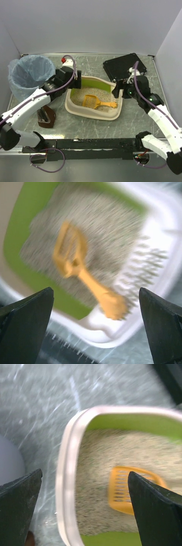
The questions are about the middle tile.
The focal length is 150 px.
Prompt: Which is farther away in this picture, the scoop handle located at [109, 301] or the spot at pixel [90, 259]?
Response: The spot at pixel [90, 259].

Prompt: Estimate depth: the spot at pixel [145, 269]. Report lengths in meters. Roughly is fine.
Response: 0.21 meters.

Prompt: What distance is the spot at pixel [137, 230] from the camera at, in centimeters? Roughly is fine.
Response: 29 centimeters.

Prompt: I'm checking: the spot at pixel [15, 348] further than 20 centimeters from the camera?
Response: No.

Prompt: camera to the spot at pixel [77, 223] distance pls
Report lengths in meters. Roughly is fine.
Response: 0.34 meters.

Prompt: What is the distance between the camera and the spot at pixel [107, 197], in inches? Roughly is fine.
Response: 12 inches.

